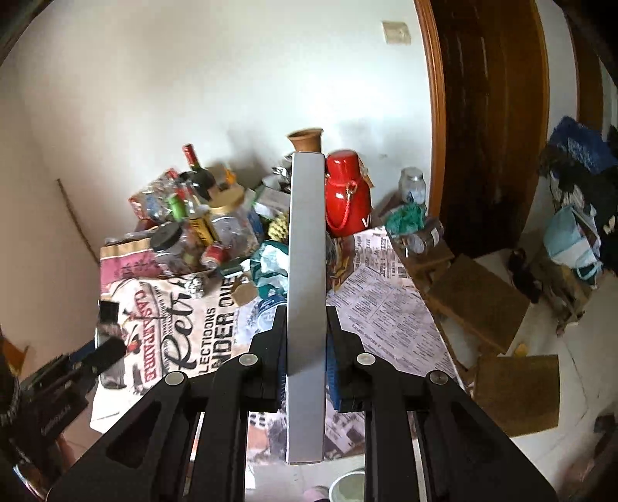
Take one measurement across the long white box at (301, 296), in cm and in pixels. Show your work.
Actual span ≈ 1.5 cm
Edge pixels: (288, 296), (325, 296)
Span in pixels = 325 - 288 = 37 px
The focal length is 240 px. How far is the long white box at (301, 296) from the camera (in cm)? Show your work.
Distance = focal length × actual span / span in pixels = 240 × 1.5 / 37 = 9.7 cm
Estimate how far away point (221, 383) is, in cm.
6.2
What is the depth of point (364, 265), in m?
0.44
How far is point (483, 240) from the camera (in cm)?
135.3
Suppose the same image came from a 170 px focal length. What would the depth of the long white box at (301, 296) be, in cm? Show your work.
Distance = focal length × actual span / span in pixels = 170 × 1.5 / 37 = 6.9 cm
